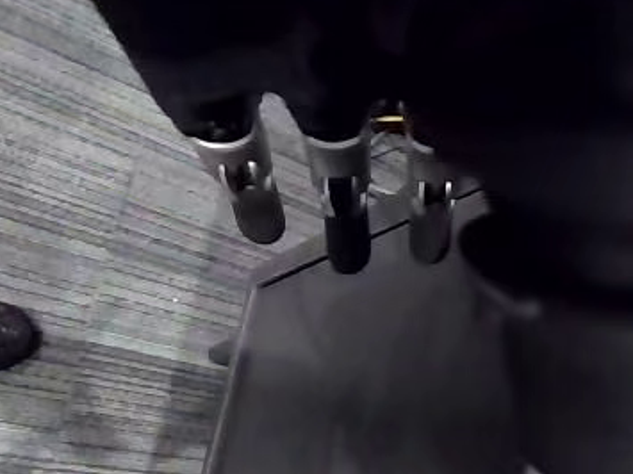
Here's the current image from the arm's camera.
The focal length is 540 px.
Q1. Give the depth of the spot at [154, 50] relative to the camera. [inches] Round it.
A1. 4in.

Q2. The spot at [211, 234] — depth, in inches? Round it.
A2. Maybe 25in.

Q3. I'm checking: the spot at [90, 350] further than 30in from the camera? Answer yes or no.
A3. no

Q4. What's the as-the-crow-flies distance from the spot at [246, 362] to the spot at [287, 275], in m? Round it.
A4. About 0.07m, straight-line.

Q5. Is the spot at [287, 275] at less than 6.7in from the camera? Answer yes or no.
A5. no

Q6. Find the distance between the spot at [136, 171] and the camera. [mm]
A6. 626mm.

